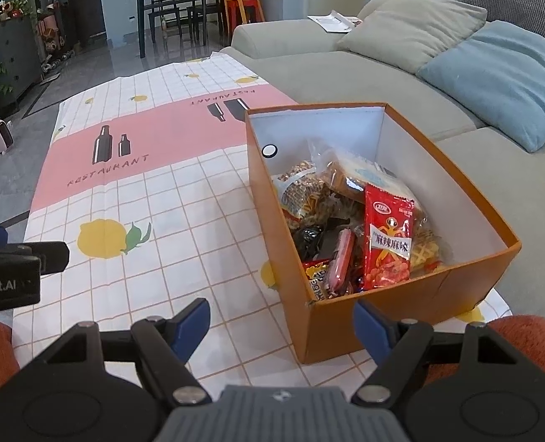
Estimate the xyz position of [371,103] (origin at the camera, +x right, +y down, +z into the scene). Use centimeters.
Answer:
(14.1, -17.1, 41.6)

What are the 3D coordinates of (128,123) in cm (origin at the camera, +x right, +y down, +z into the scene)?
(-33.2, -22.6, 64.4)

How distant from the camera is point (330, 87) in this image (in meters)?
0.757

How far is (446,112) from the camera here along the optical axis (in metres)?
0.655

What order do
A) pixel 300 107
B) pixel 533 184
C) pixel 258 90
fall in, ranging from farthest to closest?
pixel 258 90 > pixel 533 184 > pixel 300 107

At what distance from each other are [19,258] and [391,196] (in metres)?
0.329

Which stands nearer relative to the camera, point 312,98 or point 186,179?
point 186,179

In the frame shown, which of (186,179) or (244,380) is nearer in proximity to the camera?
(244,380)

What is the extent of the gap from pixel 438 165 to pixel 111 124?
68.4cm

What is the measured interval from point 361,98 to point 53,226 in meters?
0.702

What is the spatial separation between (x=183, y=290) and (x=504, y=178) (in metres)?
0.567

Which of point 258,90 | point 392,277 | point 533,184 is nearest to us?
point 392,277

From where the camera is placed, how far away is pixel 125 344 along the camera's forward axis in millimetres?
82

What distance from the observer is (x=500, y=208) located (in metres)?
0.412

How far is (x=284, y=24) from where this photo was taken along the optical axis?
1.124 meters

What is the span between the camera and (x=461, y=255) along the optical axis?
30.8 cm

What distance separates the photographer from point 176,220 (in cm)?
41.2

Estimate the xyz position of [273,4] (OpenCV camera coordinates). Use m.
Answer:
(-0.010, -1.927, 2.307)

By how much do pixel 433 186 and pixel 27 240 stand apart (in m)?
0.595

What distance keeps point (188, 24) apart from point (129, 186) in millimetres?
3845

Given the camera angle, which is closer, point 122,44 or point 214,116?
point 214,116

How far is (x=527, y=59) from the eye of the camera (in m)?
0.546

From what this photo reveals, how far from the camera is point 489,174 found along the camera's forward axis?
18.64 inches
